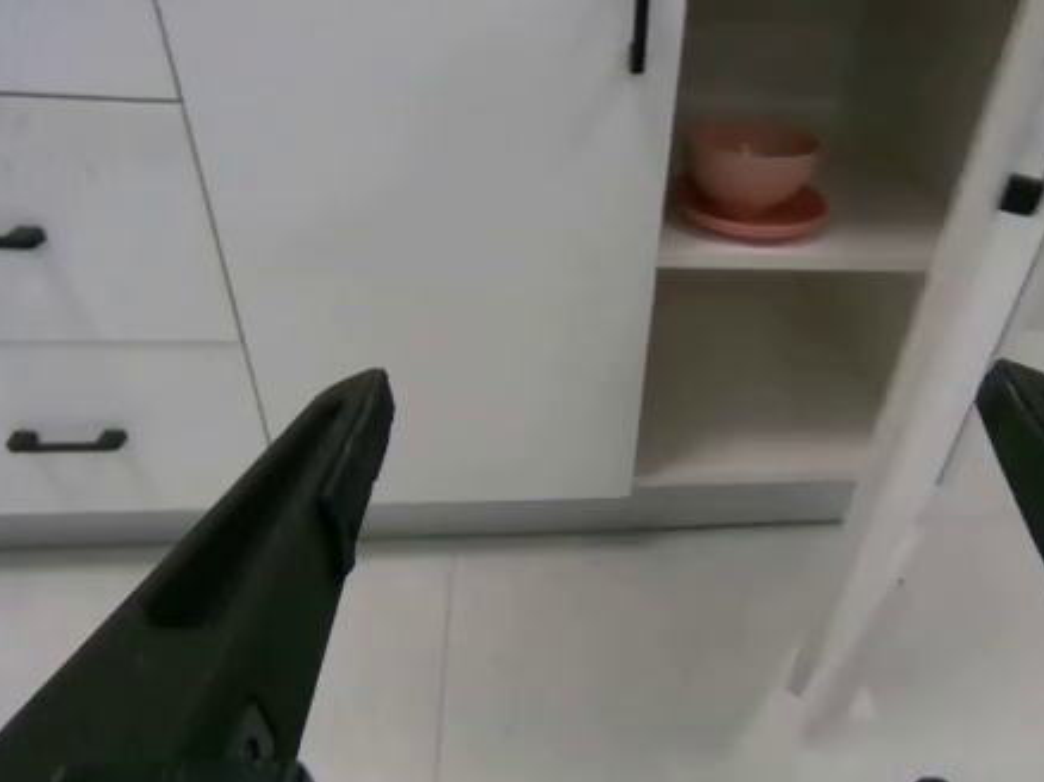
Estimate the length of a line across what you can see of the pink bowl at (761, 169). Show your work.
True size ≈ 12.7 cm
Endpoints: (692, 169), (813, 169)
Apparent size = 813 − 692 = 121 px
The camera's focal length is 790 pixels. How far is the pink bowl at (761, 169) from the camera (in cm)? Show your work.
Depth = focal length × true size ÷ apparent size = 790 × 12.7 ÷ 121 = 82.9 cm
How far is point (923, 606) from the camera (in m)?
0.977
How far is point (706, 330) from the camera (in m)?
1.165
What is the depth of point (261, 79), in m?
0.617
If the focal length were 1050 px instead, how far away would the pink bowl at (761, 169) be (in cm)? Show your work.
Depth = focal length × true size ÷ apparent size = 1050 × 12.7 ÷ 121 = 110.2 cm
